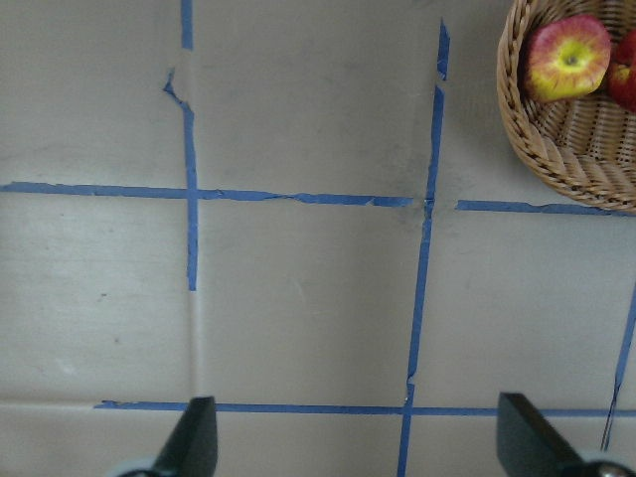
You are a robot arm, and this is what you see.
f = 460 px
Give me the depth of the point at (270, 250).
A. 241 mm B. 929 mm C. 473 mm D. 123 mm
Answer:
C. 473 mm
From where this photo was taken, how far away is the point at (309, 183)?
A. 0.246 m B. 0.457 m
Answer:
B. 0.457 m
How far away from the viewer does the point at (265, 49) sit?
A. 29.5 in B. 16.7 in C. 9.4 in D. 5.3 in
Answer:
B. 16.7 in
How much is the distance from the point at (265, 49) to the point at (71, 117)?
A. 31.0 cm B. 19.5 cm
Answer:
B. 19.5 cm
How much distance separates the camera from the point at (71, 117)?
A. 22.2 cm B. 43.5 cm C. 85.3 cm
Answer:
B. 43.5 cm
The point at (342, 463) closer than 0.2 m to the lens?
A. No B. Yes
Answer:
A. No
